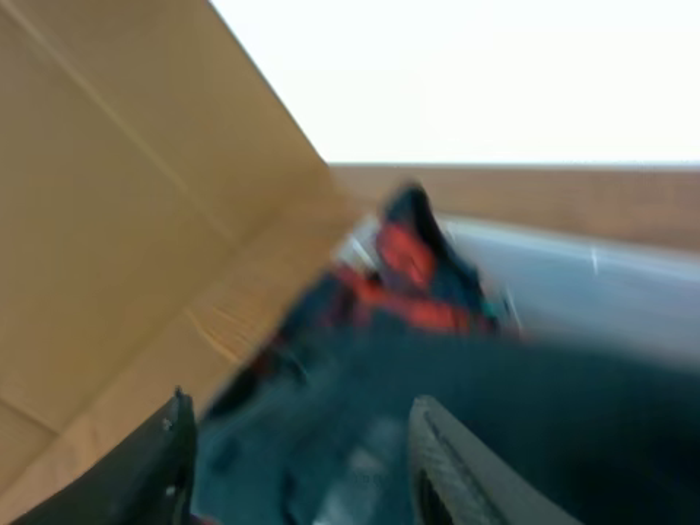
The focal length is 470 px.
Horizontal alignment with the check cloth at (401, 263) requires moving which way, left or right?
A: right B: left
A
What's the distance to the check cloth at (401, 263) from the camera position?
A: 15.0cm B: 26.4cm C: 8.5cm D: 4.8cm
B
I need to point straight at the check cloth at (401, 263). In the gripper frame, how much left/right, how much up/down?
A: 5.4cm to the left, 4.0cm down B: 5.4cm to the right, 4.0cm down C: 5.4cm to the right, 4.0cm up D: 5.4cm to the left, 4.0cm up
B
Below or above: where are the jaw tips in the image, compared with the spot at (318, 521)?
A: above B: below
A
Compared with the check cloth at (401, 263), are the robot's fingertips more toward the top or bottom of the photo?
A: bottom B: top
A
